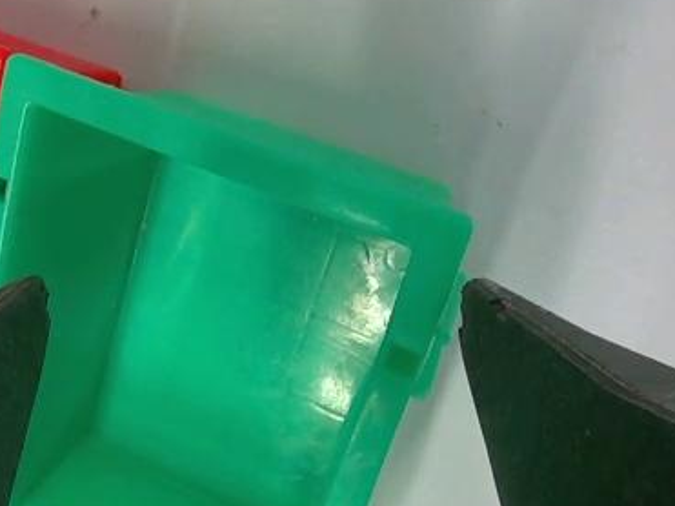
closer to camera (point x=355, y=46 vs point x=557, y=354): Point x=557, y=354
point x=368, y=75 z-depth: 226 mm
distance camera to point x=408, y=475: 253 mm
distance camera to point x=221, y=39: 235 mm
